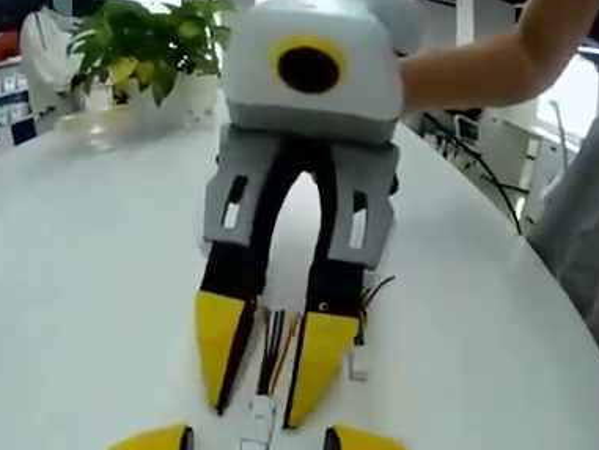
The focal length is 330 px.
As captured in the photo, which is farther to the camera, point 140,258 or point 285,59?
point 140,258

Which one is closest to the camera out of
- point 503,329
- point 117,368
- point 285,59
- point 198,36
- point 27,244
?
point 285,59

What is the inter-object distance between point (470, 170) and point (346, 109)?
3732 mm

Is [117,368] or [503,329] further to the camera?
[503,329]

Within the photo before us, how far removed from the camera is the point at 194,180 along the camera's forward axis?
372 millimetres

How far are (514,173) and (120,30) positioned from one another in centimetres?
380.3

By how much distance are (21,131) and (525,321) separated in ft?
18.237

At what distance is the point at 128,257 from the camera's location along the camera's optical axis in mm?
223

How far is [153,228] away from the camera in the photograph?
264 mm

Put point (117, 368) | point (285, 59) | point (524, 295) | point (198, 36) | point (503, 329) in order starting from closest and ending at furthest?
point (285, 59) → point (117, 368) → point (503, 329) → point (524, 295) → point (198, 36)

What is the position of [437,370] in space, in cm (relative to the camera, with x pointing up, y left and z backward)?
(-7.2, -7.4, -14.9)

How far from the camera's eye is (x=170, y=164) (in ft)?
1.400

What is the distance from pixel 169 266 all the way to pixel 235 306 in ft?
0.352

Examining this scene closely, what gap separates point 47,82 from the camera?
1.006m

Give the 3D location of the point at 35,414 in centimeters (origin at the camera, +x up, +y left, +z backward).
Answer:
(-8.6, 12.4, -9.8)

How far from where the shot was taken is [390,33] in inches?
4.72

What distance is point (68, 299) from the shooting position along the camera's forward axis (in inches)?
6.87

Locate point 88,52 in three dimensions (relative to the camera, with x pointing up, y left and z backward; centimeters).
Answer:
(37.0, 40.7, -50.2)

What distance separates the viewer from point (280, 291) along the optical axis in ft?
0.656

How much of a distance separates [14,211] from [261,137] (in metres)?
0.363

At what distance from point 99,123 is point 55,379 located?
0.568 metres

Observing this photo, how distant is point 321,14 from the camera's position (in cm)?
10.3

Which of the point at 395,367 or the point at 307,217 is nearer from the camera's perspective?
the point at 395,367
